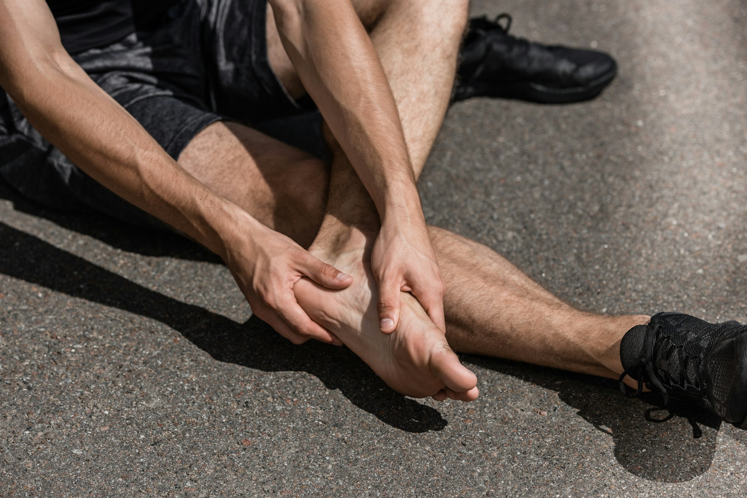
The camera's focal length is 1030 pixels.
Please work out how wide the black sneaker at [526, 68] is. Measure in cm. Approximately 9.4 cm.
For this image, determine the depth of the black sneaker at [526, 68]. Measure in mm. Approximately 1684 mm.
